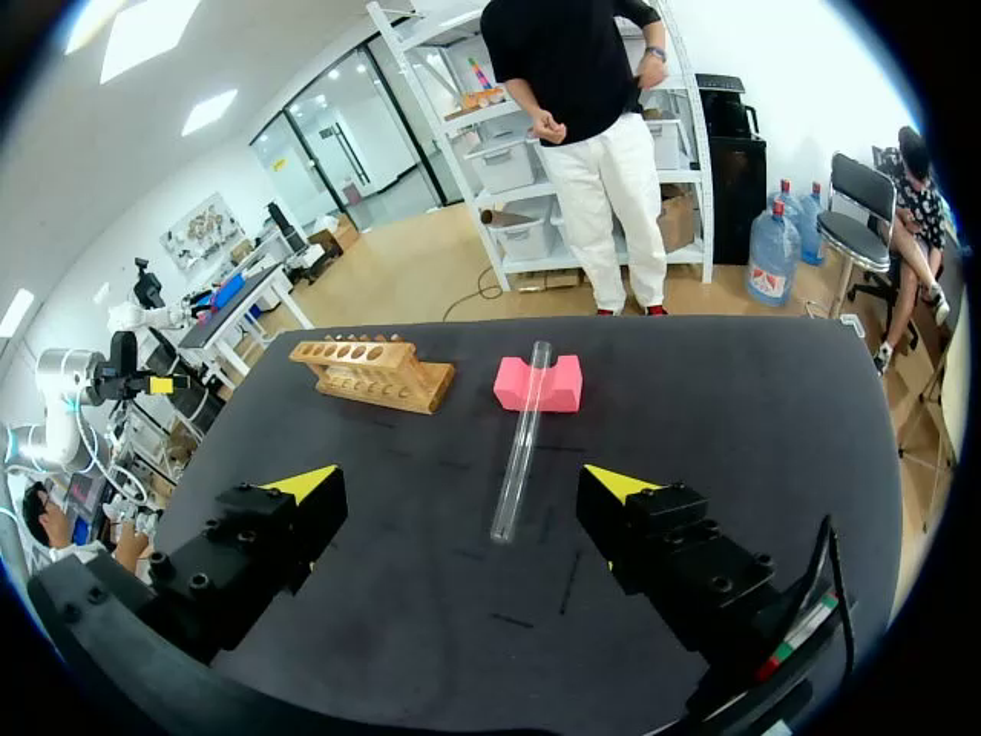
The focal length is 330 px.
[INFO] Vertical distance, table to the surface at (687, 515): 18.8 cm
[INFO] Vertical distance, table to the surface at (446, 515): 0.0 cm
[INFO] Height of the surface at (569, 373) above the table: 4.0 cm
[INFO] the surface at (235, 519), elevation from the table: 23.1 cm
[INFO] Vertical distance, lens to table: 27.3 cm
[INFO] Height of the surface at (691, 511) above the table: 18.8 cm
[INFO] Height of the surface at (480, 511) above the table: 0.0 cm
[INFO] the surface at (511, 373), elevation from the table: 3.7 cm
